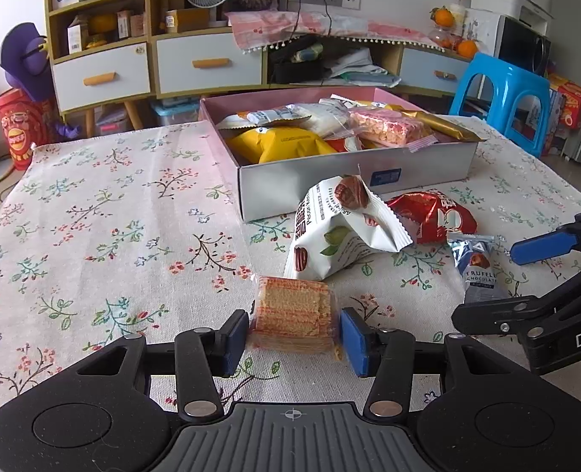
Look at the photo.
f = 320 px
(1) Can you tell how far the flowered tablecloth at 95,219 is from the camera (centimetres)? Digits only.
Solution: 23.8
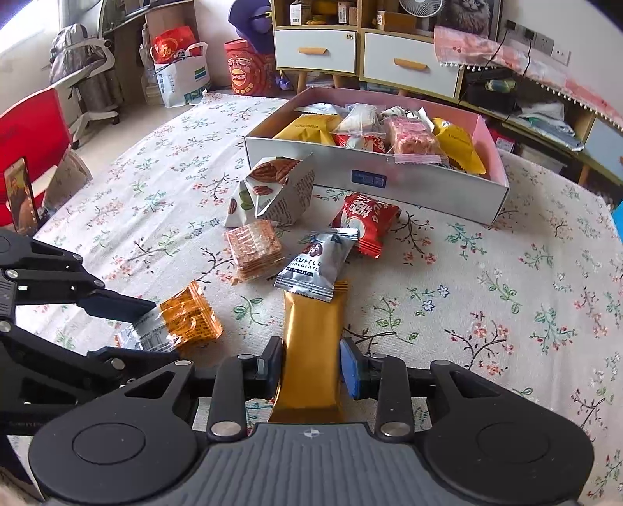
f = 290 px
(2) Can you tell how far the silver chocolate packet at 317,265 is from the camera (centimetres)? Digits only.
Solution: 18.4
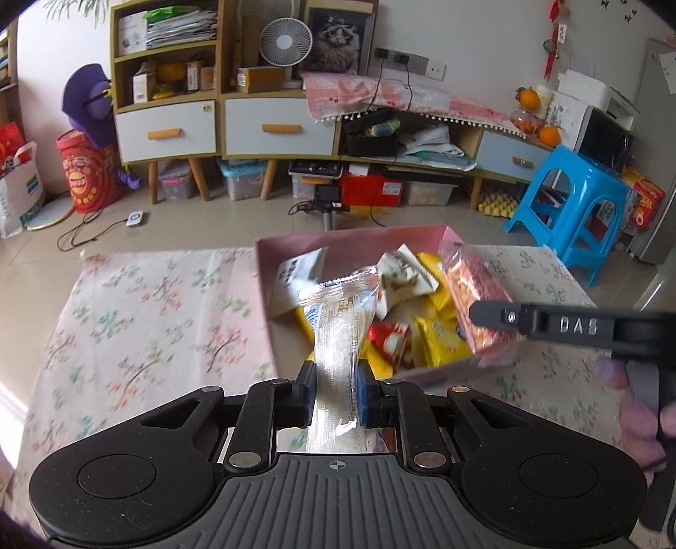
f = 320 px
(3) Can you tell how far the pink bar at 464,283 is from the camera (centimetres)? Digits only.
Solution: 21.5
